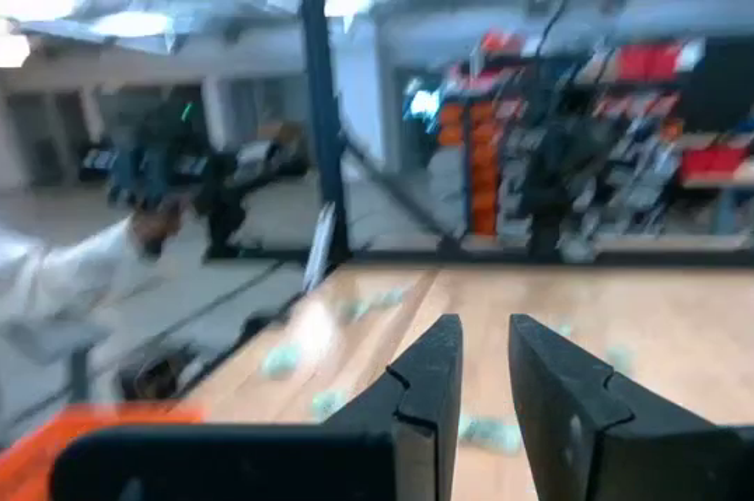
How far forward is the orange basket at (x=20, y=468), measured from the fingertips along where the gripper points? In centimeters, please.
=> 12.3 centimeters along the approach axis.
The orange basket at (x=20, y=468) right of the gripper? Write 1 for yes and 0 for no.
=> 0
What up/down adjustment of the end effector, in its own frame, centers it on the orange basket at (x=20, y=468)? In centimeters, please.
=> Move the gripper 16.9 centimeters down.
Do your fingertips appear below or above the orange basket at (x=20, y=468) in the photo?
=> In the photo, the fingertips are above the orange basket at (x=20, y=468).
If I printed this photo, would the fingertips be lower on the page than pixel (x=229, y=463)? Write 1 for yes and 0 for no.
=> 0.
